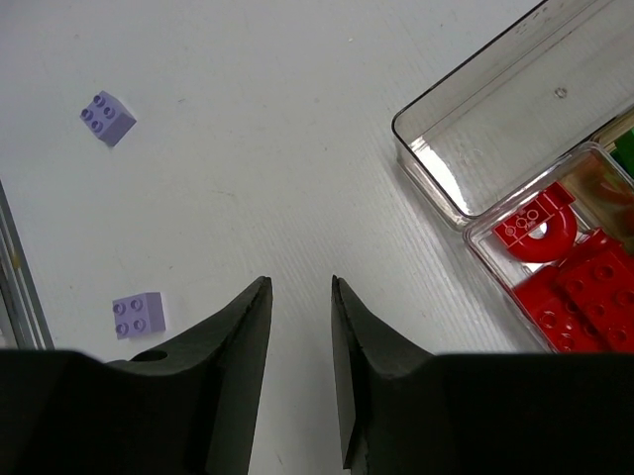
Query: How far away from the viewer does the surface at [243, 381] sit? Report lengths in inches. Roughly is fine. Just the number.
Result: 4
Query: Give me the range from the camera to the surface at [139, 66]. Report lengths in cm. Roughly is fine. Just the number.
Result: 35
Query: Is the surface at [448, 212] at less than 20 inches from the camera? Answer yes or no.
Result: yes
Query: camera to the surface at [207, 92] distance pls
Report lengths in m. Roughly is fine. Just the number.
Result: 0.33
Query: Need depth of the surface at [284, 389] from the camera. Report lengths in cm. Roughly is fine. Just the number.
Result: 29
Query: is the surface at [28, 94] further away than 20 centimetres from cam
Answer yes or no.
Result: yes
